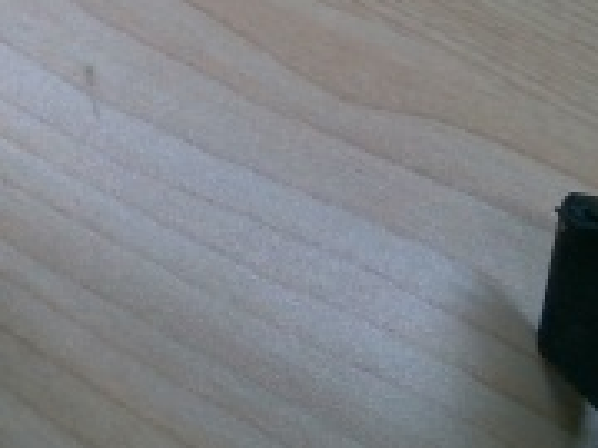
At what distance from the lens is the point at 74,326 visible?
98 millimetres

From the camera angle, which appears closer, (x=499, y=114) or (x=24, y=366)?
(x=24, y=366)

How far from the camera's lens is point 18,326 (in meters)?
0.096

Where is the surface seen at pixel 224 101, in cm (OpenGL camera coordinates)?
(-1.2, 2.0, -11.7)

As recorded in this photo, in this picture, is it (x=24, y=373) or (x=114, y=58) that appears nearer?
(x=24, y=373)

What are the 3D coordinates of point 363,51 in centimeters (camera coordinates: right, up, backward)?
(1.1, 3.0, -12.6)

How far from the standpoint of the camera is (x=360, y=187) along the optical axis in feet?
0.377

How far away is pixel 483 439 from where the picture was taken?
103 millimetres

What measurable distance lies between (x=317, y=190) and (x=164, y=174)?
0.078 feet

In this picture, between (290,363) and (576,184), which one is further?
(576,184)

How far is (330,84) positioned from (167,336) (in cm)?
5.0

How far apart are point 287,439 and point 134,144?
49mm

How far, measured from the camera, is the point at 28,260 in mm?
100

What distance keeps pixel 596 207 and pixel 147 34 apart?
7.3 centimetres

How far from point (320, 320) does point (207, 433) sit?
0.88 inches

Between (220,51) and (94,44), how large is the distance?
22 millimetres

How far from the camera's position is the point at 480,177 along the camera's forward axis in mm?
119

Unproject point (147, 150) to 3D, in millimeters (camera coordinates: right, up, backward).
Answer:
(-24, 11, -111)

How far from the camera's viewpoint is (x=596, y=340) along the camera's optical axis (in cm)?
8.8

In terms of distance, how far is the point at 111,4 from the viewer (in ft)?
0.399

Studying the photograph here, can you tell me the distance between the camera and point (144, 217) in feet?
0.349
